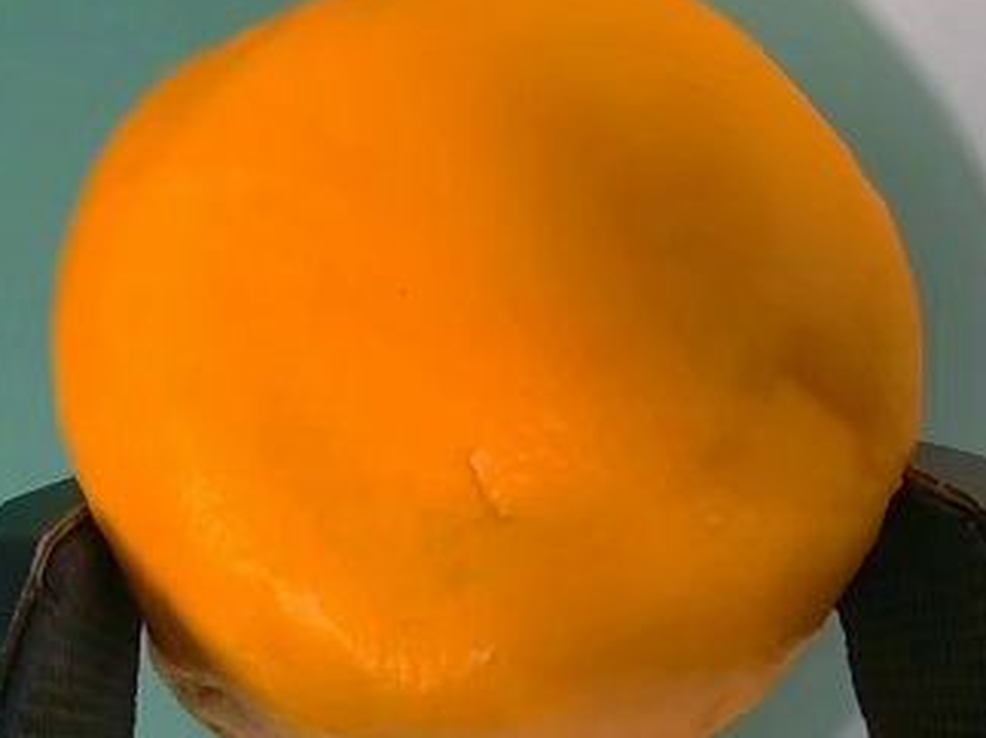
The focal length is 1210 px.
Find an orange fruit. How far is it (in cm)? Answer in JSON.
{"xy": [493, 376], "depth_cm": 7.4}
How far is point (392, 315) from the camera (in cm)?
7.6
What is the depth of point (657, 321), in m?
0.07
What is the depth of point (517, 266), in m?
0.08
